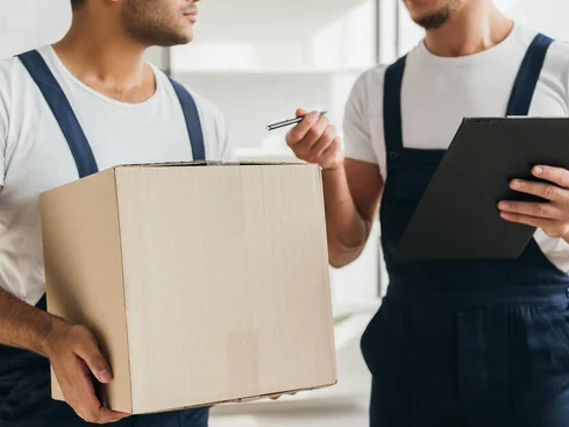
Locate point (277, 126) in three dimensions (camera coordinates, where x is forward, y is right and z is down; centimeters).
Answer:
(116, -1, -13)

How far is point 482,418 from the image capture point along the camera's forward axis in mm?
1325

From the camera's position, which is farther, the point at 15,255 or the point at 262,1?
the point at 262,1

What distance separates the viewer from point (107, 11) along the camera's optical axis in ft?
4.27

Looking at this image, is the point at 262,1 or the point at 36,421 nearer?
the point at 36,421

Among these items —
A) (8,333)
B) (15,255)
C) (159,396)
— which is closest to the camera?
(159,396)

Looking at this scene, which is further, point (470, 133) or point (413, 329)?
point (413, 329)

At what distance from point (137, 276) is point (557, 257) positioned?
89 centimetres

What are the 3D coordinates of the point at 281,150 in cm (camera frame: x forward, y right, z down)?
(324, -2, -27)

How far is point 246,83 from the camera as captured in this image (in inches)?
135

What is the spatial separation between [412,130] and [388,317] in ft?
1.20

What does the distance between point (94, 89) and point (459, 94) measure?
0.69m

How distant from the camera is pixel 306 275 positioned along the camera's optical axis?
90 centimetres

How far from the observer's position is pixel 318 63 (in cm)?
340

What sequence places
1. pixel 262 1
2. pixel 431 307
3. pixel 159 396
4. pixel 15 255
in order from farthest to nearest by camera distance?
pixel 262 1
pixel 431 307
pixel 15 255
pixel 159 396

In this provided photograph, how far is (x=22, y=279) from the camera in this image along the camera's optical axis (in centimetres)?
116

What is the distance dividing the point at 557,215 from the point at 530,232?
0.40ft

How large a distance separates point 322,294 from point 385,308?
593mm

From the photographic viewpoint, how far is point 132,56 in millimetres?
1312

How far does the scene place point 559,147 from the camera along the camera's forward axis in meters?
1.11

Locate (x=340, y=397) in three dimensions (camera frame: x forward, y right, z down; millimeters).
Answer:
(3189, 236, 778)

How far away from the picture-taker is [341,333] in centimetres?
322

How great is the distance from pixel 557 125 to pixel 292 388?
53cm
